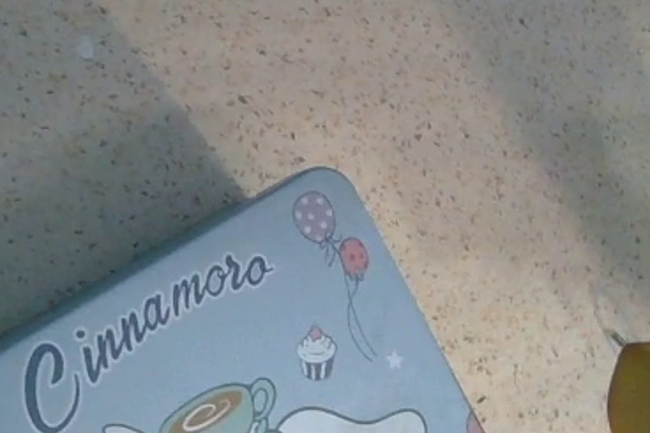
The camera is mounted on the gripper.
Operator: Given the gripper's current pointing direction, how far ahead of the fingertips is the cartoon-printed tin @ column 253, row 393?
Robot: 8.1 cm.
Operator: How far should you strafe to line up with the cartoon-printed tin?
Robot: 0.4 cm left.
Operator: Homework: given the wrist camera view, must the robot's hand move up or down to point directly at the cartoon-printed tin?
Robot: Down.
